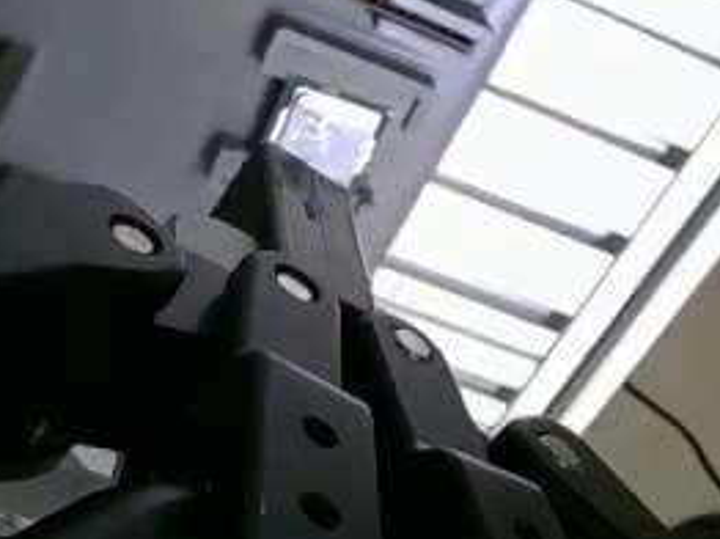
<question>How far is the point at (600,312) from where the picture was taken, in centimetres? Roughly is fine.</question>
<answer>About 44 centimetres.</answer>
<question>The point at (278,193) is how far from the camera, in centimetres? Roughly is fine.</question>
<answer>About 15 centimetres from the camera.</answer>
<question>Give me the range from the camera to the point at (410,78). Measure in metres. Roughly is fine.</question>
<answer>Close to 0.36 metres.</answer>
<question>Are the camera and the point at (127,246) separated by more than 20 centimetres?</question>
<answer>no</answer>
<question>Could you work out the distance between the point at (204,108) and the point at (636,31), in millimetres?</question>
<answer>Roughly 148 millimetres.</answer>
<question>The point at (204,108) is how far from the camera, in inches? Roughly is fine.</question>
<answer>Roughly 15 inches.</answer>
